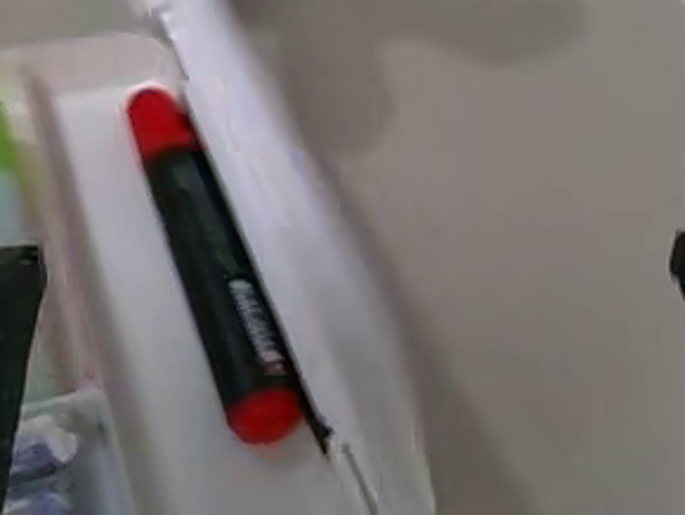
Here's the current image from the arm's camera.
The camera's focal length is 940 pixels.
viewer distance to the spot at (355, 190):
27.9 centimeters.
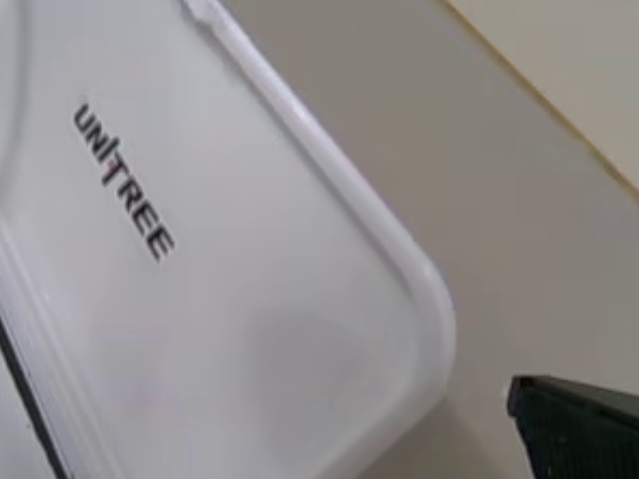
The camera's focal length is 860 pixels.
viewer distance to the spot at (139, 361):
18.2 centimeters.
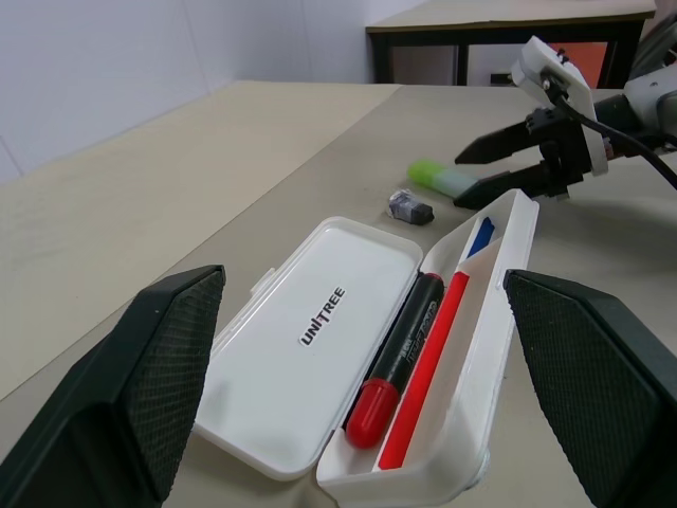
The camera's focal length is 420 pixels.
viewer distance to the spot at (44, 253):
41.2 centimeters.
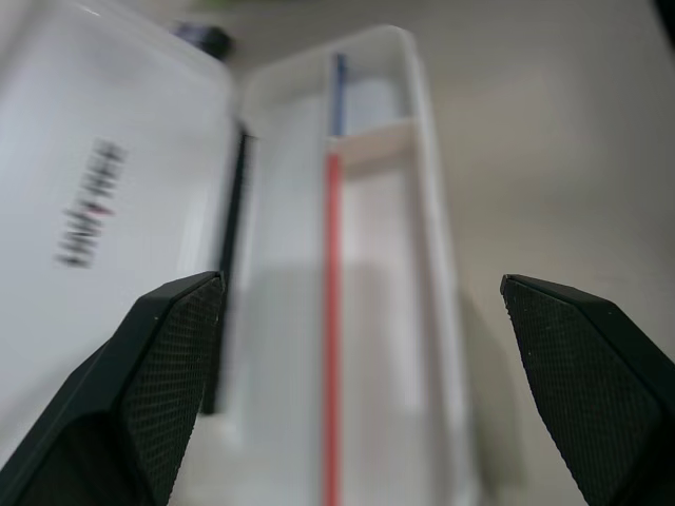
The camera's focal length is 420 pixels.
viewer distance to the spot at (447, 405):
13.0 centimeters.
